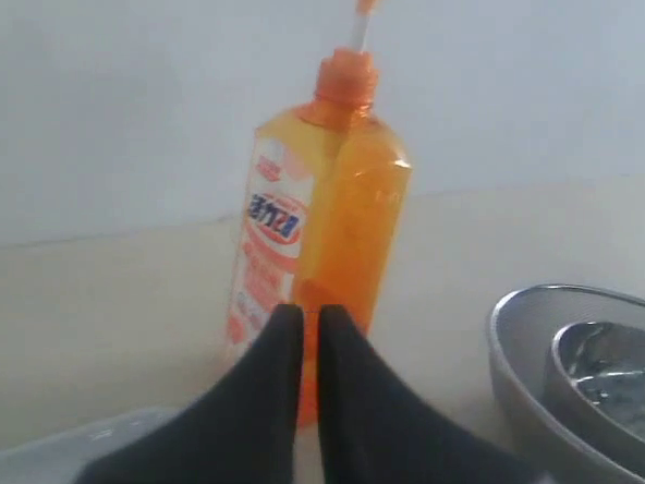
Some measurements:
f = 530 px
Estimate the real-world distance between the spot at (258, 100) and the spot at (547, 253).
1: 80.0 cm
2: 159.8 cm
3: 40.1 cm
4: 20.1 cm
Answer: 3: 40.1 cm
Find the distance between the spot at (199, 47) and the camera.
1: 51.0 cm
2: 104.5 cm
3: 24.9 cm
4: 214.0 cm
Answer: 1: 51.0 cm
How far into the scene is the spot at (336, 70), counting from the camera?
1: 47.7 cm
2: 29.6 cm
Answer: 2: 29.6 cm
